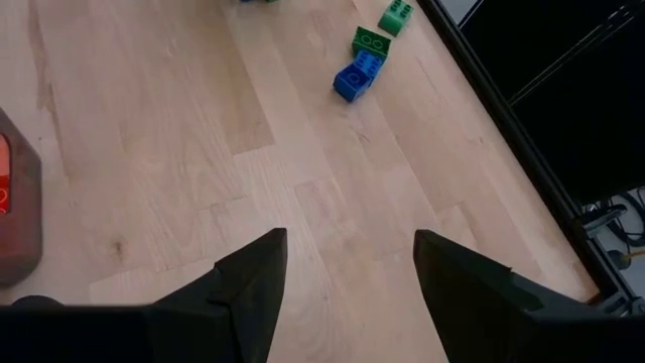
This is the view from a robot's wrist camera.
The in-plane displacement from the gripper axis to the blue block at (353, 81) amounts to 2.3 cm to the right and 3.4 cm up.
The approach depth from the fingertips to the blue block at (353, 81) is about 30.7 cm.
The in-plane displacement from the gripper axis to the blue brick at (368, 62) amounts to 4.3 cm to the right and 5.6 cm up.
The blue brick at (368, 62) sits 40.3 cm from the camera.
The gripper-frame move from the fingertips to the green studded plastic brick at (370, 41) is 4.7 cm to the right, 8.0 cm up and 35.9 cm forward.
